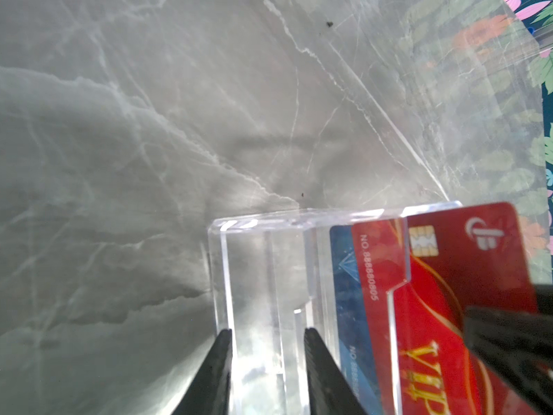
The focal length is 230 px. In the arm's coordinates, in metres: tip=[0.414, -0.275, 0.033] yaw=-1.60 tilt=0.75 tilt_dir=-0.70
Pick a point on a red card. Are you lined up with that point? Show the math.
Red card: at (454, 273)
Going straight down, the gripper lands at: (244, 323)
Offset right in the image ≈ 0.048 m
Offset up in the image ≈ 0.027 m
Image right, in the arm's axes = (cos(yaw), sin(yaw)) = (cos(-1.60), sin(-1.60)) = (-0.029, -1.000)
Image up, in the arm's axes = (-sin(yaw), cos(yaw)) = (1.000, -0.029)
Move = offset right * image right + offset up * image up = 0.048 * (-0.029, -1.000) + 0.027 * (1.000, -0.029) = (0.026, -0.049) m
New position = tip + move = (0.414, -0.275) + (0.026, -0.049) = (0.440, -0.324) m
Distance to move = sqrt(0.026^2 + (-0.049)^2) = 0.055 m
Lined up (within 0.02 m)? 0.055 >= 0.02, so no
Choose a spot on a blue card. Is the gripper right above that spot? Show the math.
Blue card: at (342, 298)
Going straight down, the gripper lands at: (244, 323)
Offset right in the image ≈ 0.046 m
Offset up in the image ≈ 0.009 m
Image right, in the arm's axes = (cos(yaw), sin(yaw)) = (cos(-1.60), sin(-1.60)) = (-0.029, -1.000)
Image up, in the arm's axes = (-sin(yaw), cos(yaw)) = (1.000, -0.029)
Move = offset right * image right + offset up * image up = 0.046 * (-0.029, -1.000) + 0.009 * (1.000, -0.029) = (0.008, -0.046) m
New position = tip + move = (0.414, -0.275) + (0.008, -0.046) = (0.422, -0.321) m
Distance to move = sqrt(0.008^2 + (-0.046)^2) = 0.047 m
Lined up (within 0.02 m)? 0.047 >= 0.02, so no
